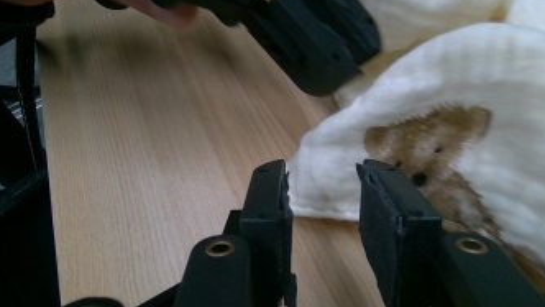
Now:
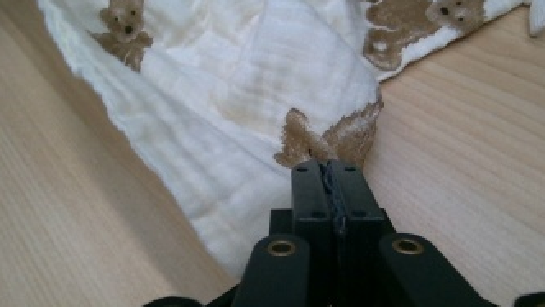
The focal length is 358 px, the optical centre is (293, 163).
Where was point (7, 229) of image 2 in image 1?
out of view
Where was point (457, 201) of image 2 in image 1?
out of view
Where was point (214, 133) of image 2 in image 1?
out of view
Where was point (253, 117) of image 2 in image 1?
out of view
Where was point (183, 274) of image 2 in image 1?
out of view
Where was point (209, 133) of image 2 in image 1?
out of view
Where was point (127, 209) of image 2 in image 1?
out of view
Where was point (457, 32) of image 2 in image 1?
out of view
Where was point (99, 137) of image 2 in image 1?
out of view
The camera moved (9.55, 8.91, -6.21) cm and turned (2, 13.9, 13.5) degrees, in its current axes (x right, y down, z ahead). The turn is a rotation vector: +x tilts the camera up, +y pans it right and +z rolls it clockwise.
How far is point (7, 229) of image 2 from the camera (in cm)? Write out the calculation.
In image 1: out of view, so can't triangulate
Depth ~ 15.0 cm
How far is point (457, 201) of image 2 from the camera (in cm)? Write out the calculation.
In image 1: out of view, so can't triangulate
Depth ~ 13.6 cm
